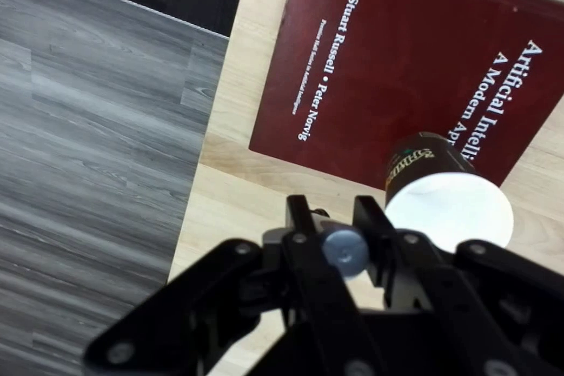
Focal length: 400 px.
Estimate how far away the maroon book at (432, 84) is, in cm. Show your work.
Real span: about 24.1 cm
Endpoints: (276, 44), (548, 115)
Span in pixels = sqrt((548 - 276)^2 + (115 - 44)^2) = 281 px
Distance from the camera = focal length * real span / span in pixels = 400 * 24.1 / 281 = 34.3 cm
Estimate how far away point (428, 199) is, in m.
0.28
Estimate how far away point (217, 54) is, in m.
1.29
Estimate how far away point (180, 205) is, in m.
1.63
